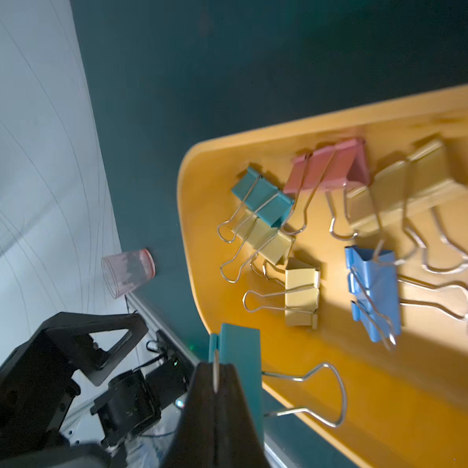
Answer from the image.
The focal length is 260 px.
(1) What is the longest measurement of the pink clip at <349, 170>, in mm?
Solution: Maybe 49 mm.
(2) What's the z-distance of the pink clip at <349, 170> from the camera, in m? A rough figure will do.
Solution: I'd estimate 0.15 m.
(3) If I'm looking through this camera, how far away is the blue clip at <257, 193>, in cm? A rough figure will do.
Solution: It's about 22 cm away.
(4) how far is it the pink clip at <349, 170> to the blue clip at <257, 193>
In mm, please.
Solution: Roughly 78 mm in a straight line.
